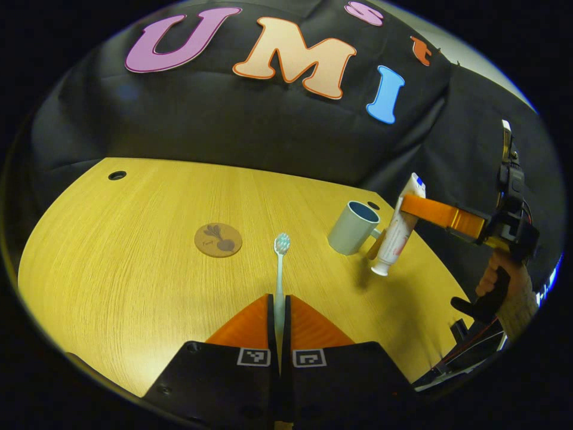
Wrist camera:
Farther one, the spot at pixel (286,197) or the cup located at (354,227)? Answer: The spot at pixel (286,197), I'd say.
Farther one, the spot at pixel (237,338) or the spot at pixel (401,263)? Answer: The spot at pixel (401,263), I'd say.
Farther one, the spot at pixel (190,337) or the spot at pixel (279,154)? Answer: The spot at pixel (279,154), I'd say.
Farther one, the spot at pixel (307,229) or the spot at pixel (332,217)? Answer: The spot at pixel (332,217), I'd say.
